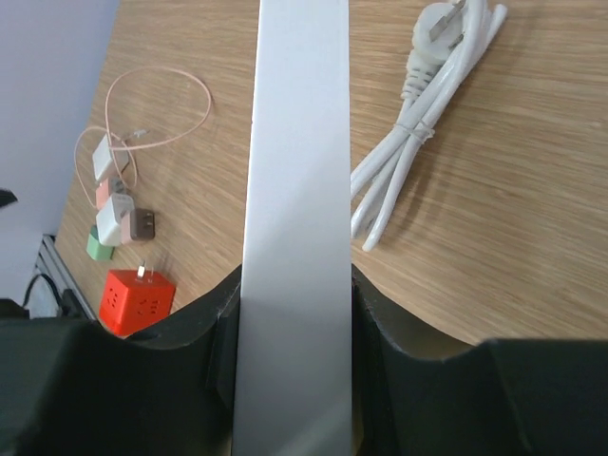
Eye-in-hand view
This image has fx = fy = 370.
<question>How far is the surface at (414, 385) from where the picture was taken? Answer in centimetres. Round it.</question>
<answer>~6 centimeters</answer>
<question>Based on this photo, what's the distance between the surface at (414, 385) and the surface at (32, 231)? Answer in centimetres. Round it.</question>
<answer>~93 centimeters</answer>
<question>depth of the surface at (32, 231)
Answer in centimetres. Round it.</question>
<answer>~78 centimeters</answer>
<question>Relative to the surface at (497, 248), how far back does the surface at (252, 98) sit? Answer in centimetres. Round it.</question>
<answer>~17 centimeters</answer>
<question>How far into the scene is the surface at (341, 367), counting from the camera? Answer in centimetres. Round it.</question>
<answer>~10 centimeters</answer>
<question>What's the length of the vector from the surface at (341, 367) to the surface at (170, 241)? Answer in centimetres. Round it.</question>
<answer>~40 centimeters</answer>
<question>Does the surface at (170, 241) lie beyond 70 centimeters of the camera?</question>
<answer>No</answer>
